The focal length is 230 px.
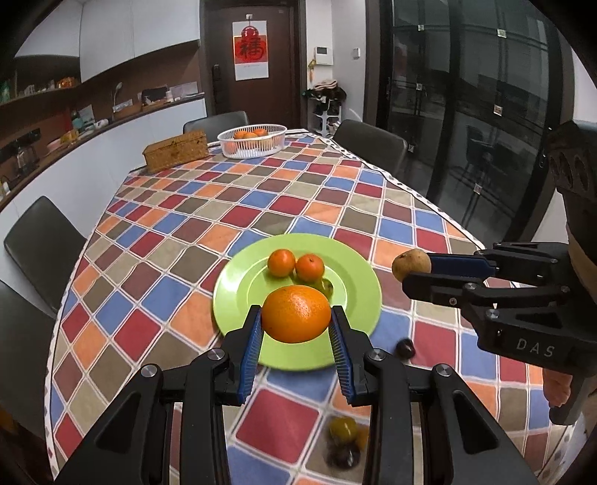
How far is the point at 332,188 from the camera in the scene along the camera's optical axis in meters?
0.55

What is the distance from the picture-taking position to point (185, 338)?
259mm

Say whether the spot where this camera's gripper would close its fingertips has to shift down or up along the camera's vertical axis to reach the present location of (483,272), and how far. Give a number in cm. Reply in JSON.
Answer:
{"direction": "up", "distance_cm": 2.2}

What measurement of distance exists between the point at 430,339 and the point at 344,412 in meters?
0.15

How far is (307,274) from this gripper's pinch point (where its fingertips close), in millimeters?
175

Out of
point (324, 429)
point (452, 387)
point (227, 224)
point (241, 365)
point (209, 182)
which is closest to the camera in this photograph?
point (452, 387)

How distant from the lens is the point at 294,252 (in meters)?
0.36

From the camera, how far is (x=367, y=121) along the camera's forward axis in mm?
1644

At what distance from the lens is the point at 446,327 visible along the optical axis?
257 mm

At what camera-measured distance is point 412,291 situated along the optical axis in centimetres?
12.7

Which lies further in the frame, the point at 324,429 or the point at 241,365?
the point at 324,429

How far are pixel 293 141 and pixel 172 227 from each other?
2.142ft

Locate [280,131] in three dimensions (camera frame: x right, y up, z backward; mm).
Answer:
(-54, 428, -727)

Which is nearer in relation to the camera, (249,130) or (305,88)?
(249,130)

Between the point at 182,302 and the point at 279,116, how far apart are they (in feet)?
7.69

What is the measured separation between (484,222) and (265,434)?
148.1cm

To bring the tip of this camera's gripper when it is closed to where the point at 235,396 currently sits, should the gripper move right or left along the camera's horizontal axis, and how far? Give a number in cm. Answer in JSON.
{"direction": "left", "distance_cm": 2.0}

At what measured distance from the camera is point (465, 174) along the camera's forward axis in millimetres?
1063

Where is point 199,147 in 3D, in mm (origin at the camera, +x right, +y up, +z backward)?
(-367, 401, -751)

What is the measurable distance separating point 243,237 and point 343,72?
212.5cm

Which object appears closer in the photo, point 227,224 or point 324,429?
point 324,429

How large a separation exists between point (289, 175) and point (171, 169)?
0.48 metres

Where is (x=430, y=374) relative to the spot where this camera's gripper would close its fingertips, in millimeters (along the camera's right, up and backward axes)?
(50, -10, 65)

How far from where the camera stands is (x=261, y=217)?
45.3cm

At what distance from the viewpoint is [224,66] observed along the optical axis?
5.089ft

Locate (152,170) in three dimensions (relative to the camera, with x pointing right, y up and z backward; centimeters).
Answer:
(-54.8, 31.7, -71.1)

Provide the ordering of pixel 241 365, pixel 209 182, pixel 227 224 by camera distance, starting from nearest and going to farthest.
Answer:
pixel 241 365
pixel 227 224
pixel 209 182
